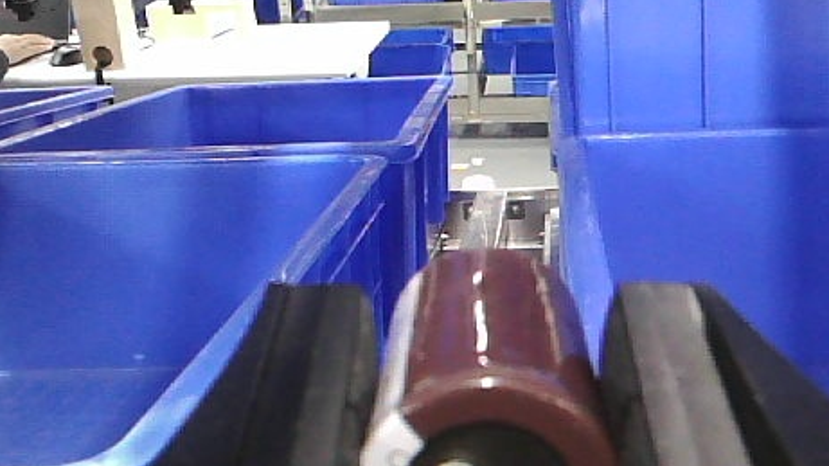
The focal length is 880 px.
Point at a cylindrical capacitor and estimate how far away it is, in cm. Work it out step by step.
Pixel: (491, 333)
Endpoints: (374, 407), (599, 407)
Size in pixels = 599 − 374 = 225 px
True size ≈ 2.5 cm
Depth = focal length × true size / size in pixels = 880 × 2.5 / 225 = 9.8 cm
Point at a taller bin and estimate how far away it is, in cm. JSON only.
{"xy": [793, 8], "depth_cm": 59.4}
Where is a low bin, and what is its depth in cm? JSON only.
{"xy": [146, 241], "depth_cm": 64.0}
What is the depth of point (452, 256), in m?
0.13
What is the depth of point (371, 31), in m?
2.06
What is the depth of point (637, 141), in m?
0.59
